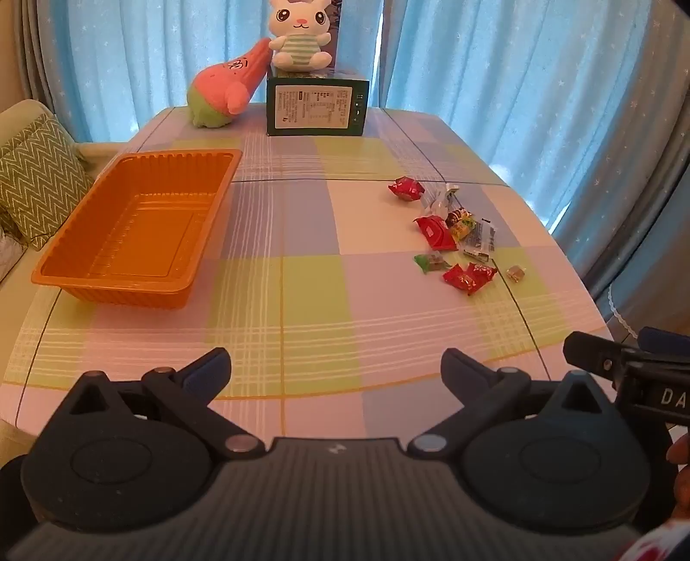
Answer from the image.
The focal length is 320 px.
From this vantage point, how far off is the ridged orange plastic tray located at 134,229?

39.2 centimeters

Of point 429,15 and point 200,348, which has the smaller depth?

Point 200,348

I'd like the distance from the camera to point 382,207.

48.0 centimeters

How far is point 384,9 from me, looking through this camera?

63.2 centimeters

Guess how far point 286,220 is from the lens.

43.5 centimeters

What is the true 3D distance from point 382,207 to the ridged orange plastic tray located at 134,229?

37.1 centimeters

